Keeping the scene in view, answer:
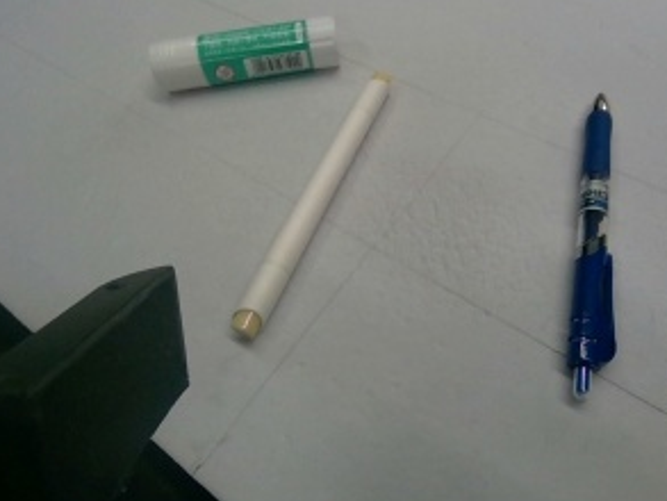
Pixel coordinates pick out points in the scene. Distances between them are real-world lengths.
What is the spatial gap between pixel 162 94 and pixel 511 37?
19.6 centimetres

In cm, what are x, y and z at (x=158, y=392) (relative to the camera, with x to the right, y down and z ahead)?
(-2.9, 2.4, 8.4)

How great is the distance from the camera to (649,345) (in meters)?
0.172

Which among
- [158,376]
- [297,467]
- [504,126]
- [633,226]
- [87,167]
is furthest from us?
[87,167]

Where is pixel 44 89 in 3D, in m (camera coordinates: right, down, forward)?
(-0.164, -0.092, 0.299)

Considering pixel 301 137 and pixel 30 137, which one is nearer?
pixel 301 137

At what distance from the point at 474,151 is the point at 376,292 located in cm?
8.6

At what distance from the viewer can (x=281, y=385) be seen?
187 mm

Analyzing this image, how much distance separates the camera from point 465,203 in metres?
0.215

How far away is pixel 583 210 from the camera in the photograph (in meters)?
0.195

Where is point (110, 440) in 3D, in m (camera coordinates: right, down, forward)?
(-0.030, 0.026, 0.071)

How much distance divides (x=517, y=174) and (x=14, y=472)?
0.209m

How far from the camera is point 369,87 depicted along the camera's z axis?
0.808ft

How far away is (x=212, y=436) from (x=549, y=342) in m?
0.128

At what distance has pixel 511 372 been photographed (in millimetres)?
175

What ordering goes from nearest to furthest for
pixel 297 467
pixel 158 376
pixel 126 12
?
pixel 158 376
pixel 297 467
pixel 126 12

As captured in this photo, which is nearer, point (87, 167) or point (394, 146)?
point (394, 146)

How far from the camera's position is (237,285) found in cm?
21.2

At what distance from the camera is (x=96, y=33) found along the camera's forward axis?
32.2 cm

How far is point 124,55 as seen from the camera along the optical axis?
305 millimetres

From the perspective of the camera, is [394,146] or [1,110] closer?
[394,146]

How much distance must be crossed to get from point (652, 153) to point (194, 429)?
0.227 metres

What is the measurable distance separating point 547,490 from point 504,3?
0.261 m
